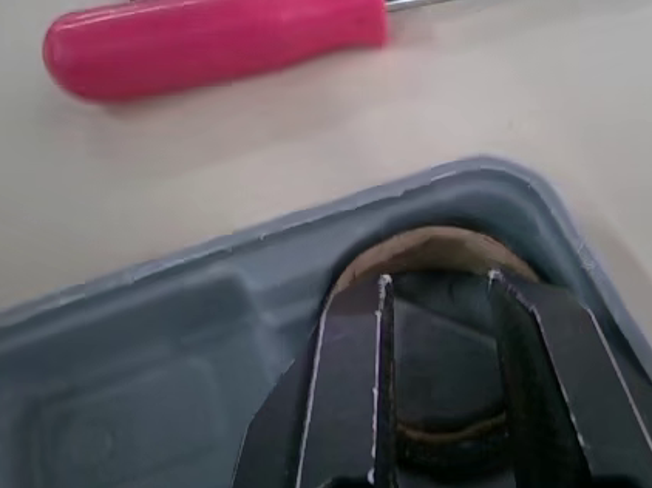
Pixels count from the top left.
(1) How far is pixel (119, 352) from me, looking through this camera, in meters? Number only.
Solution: 0.115
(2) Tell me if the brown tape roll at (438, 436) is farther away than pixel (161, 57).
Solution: no
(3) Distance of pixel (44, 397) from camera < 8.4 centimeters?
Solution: no
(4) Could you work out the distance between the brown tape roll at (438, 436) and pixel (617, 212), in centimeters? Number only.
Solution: 5.8
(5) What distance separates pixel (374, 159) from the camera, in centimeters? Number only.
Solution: 13.3
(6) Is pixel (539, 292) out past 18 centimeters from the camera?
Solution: no
